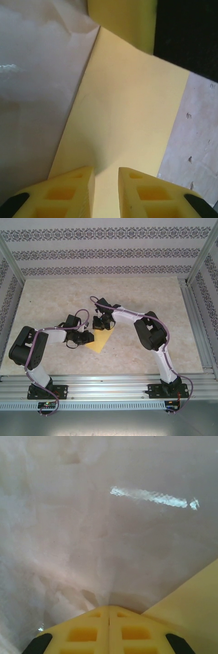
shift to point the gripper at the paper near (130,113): Right: 14 mm and up: 23 mm.
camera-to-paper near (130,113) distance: 106 mm.
